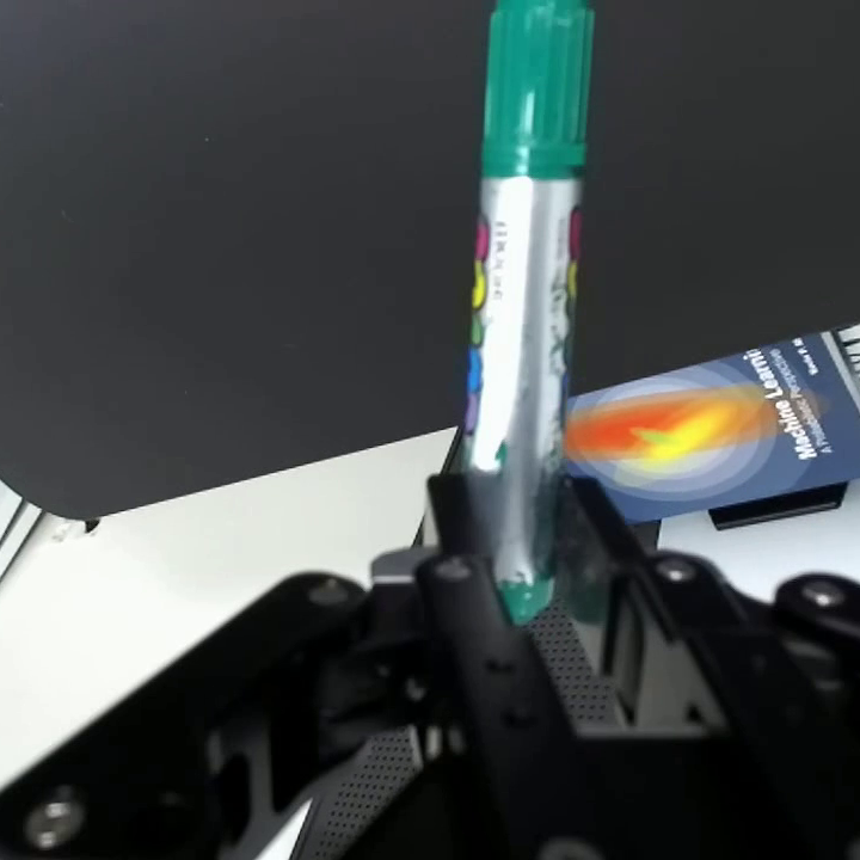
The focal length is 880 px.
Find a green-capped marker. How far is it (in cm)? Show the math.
Pixel: (524, 109)
Edge pixels: (474, 306), (571, 313)
Size in pixels = √((571 − 474)² + (313 − 306)²) = 97 px
Actual size ≈ 1.8 cm
Distance = focal length × actual size ÷ size in pixels = 880 × 1.8 ÷ 97 = 16.3 cm
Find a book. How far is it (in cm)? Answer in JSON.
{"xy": [742, 428], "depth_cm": 70.0}
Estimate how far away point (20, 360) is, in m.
0.573
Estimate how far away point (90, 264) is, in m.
0.486
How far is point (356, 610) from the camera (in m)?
0.118
